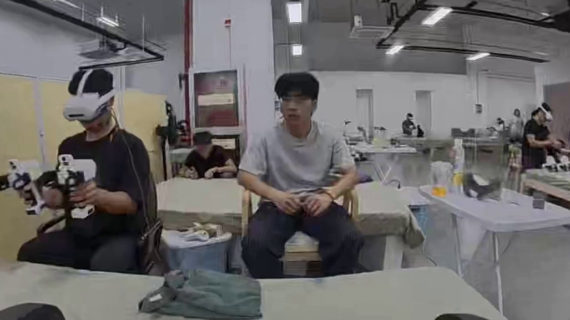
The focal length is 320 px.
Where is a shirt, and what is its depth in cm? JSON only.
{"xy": [289, 163], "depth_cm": 154.0}
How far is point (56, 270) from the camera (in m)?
0.999
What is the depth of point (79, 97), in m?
1.164
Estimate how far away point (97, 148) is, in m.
1.290
